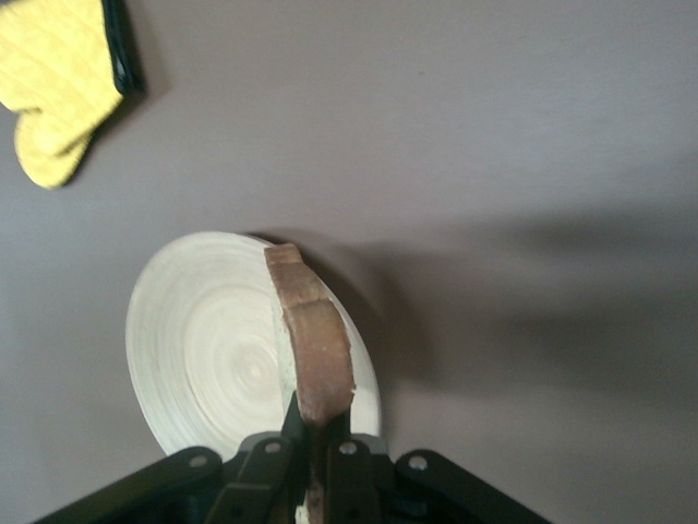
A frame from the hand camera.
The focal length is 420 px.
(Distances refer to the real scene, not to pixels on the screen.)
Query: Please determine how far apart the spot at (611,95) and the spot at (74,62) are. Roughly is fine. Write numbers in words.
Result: five hundred twenty-two millimetres
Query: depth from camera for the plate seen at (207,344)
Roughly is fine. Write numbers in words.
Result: four hundred fifty-four millimetres
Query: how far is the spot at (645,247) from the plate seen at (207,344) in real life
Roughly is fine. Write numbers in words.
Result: four hundred four millimetres
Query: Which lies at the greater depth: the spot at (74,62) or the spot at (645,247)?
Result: the spot at (74,62)
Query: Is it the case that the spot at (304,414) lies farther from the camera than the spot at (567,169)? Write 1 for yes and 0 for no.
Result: 0
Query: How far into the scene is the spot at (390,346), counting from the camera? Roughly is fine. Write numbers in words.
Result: three hundred seventy-two millimetres
